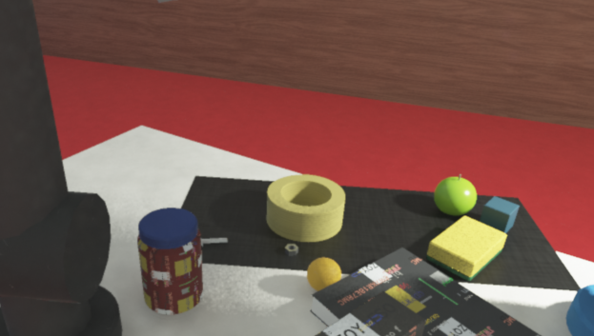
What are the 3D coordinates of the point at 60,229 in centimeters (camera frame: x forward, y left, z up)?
(40.7, 19.9, -5.2)

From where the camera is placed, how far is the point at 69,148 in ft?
8.15

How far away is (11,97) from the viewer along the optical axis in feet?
1.19

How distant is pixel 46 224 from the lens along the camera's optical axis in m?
0.41

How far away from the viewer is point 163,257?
1.700 feet

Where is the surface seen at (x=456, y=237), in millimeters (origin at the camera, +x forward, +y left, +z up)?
(689, -220, -97)

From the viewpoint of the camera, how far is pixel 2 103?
0.36 metres

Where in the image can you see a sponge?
(465, 247)

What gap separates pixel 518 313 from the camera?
60.5 cm

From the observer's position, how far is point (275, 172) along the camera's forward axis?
0.89 meters

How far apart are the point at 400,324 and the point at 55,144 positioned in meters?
0.31

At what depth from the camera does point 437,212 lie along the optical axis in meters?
0.80

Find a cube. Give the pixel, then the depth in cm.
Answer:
[499, 214], 74.5 cm
